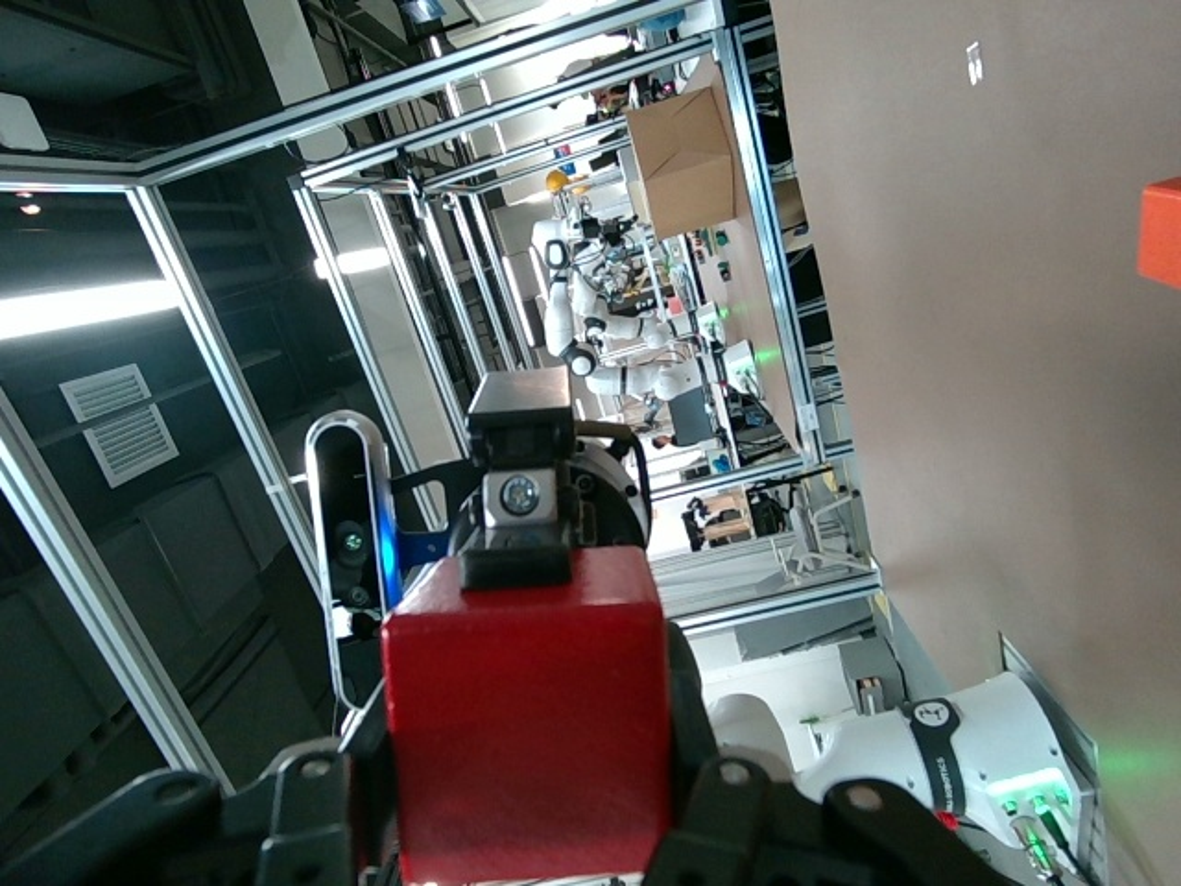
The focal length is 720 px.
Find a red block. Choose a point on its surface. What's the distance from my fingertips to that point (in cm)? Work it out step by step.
Where the fingertips would meet: at (548, 705), depth ≈ 16.4 cm
Red block: at (526, 696), depth ≈ 12.6 cm
Ahead = object depth - fingertip depth = 12.6 - 16.4 = -3.8 cm
Right of the fingertips ≈ -0.1 cm
Down from the fingertips ≈ -1.5 cm
Straight-line distance = √(ahead² + right² + down²) = √((-3.8)² + (-0.1)² + (-1.5)²) = 4.1 cm
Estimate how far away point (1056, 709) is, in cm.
76.6
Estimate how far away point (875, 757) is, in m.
0.800
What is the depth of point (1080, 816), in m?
0.744
